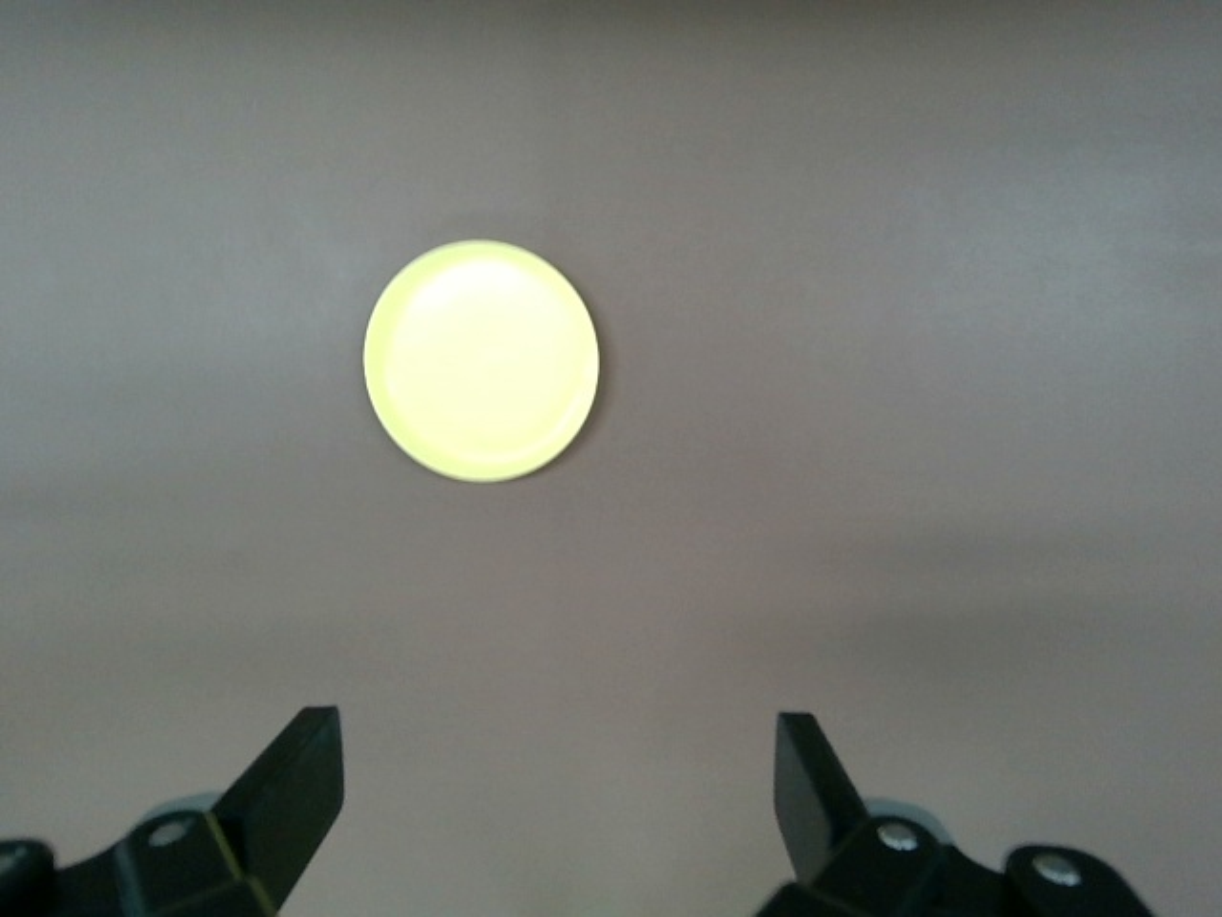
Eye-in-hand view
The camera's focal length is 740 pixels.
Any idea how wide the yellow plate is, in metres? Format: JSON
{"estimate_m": 0.187}
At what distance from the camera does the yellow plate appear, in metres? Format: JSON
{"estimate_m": 0.594}
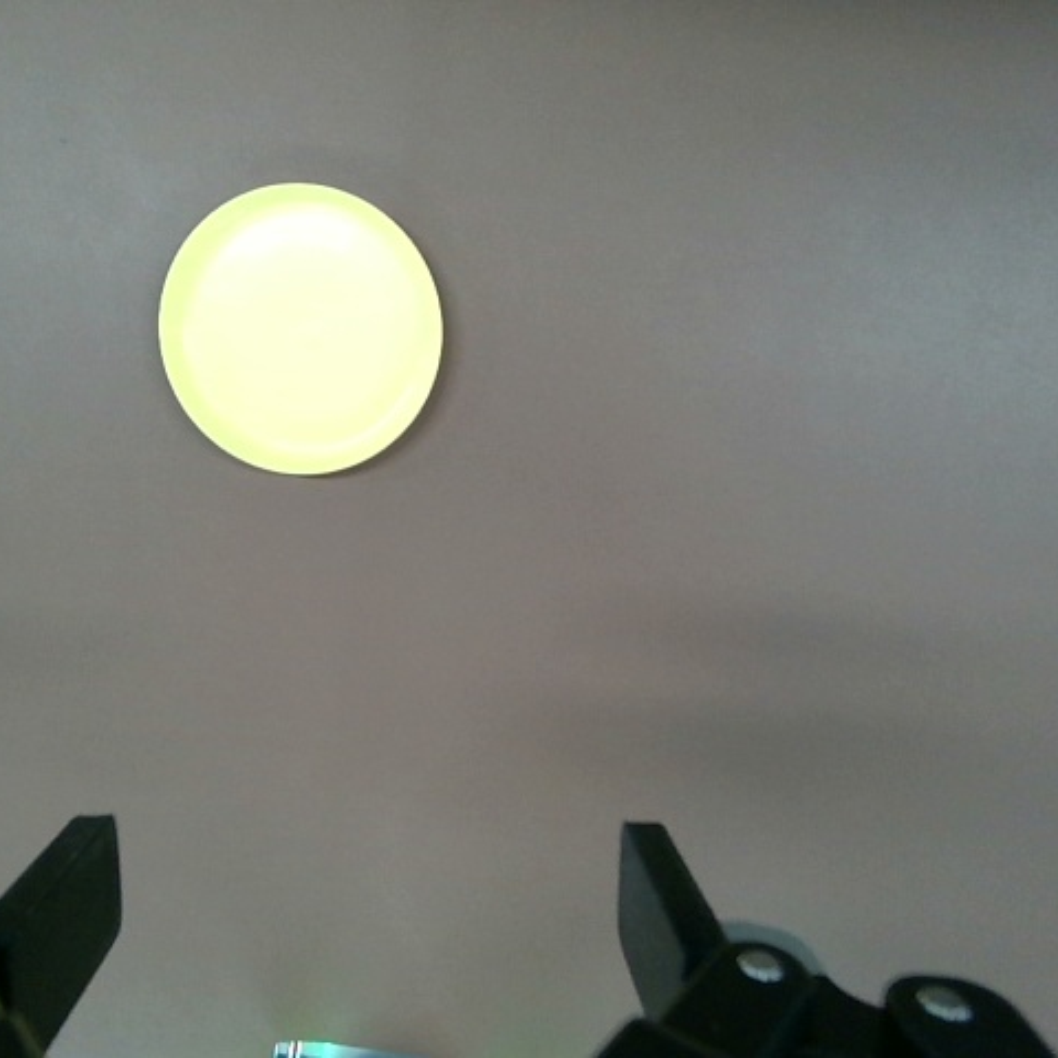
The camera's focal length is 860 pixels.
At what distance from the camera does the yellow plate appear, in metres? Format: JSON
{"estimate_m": 0.566}
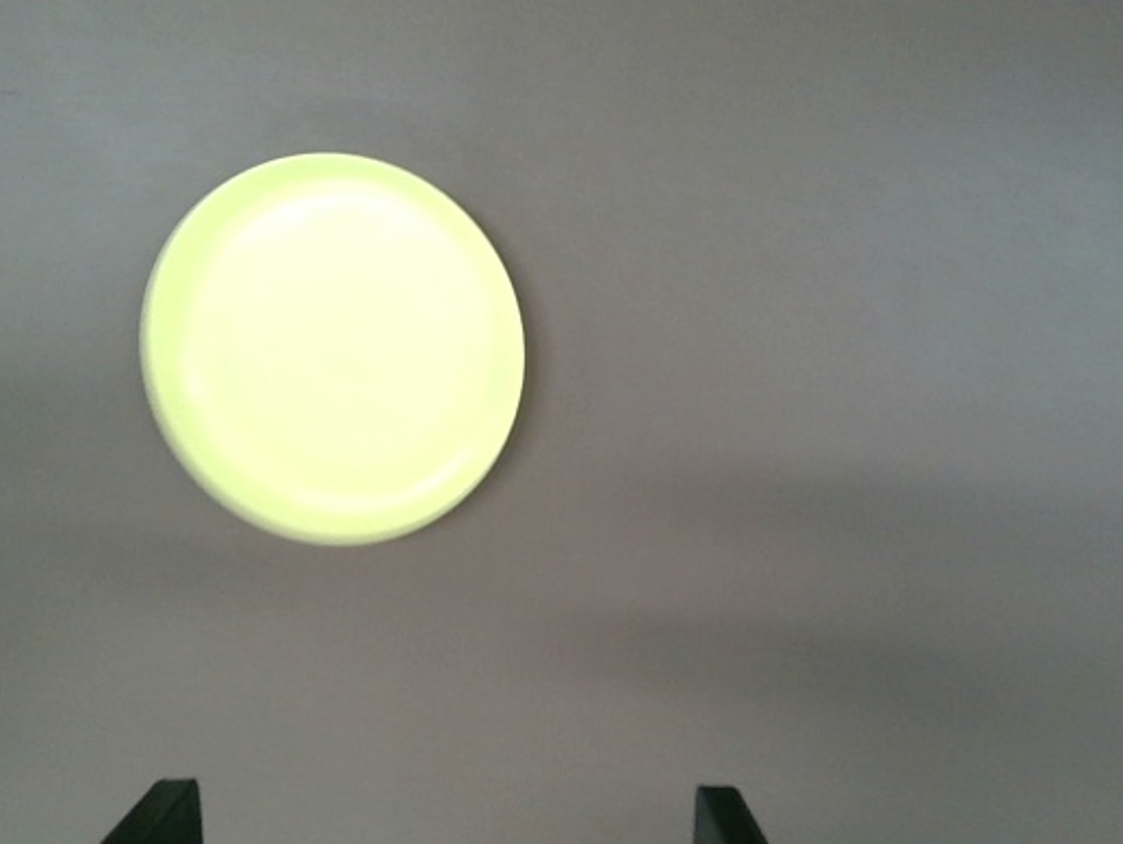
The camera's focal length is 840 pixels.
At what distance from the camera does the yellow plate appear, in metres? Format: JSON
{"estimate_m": 0.416}
